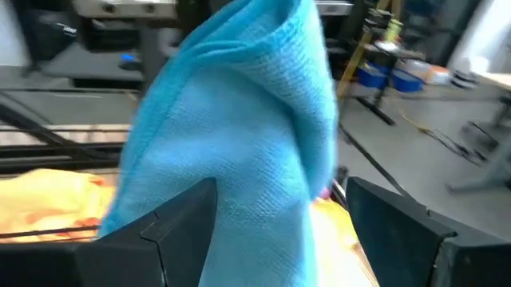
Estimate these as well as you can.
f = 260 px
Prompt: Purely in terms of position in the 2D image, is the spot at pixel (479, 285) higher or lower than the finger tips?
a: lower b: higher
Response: a: lower

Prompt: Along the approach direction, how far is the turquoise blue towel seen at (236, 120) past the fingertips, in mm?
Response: 9 millimeters

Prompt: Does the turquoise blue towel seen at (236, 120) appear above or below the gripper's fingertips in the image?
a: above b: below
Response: a: above

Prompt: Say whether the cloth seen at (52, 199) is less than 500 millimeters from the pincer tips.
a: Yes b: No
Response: a: Yes

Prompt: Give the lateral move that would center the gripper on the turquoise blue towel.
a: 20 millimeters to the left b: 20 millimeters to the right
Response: a: 20 millimeters to the left

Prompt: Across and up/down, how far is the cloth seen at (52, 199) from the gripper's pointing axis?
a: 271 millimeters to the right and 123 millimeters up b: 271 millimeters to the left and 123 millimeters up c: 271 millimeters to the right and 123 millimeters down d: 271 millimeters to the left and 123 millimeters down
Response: d: 271 millimeters to the left and 123 millimeters down

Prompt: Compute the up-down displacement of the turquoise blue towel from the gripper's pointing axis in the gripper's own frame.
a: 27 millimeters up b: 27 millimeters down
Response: a: 27 millimeters up

